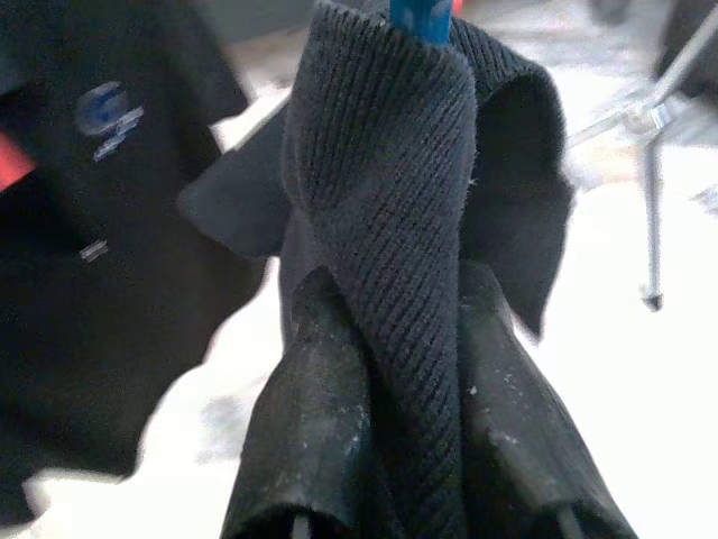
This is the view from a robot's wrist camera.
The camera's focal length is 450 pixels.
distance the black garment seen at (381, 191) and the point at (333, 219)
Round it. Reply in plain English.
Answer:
Roughly 1 centimetre.
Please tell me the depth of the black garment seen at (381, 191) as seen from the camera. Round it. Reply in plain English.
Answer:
Roughly 6 centimetres from the viewpoint.
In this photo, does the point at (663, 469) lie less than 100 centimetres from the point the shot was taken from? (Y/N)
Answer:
Y
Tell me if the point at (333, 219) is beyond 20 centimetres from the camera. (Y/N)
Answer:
N
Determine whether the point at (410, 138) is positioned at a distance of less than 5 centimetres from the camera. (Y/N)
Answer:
N
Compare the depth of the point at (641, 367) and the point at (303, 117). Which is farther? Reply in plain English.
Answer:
It would be the point at (641, 367).
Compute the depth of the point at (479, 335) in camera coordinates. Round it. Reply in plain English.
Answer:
About 6 centimetres.
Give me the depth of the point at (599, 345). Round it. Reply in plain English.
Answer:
Estimated at 81 centimetres.
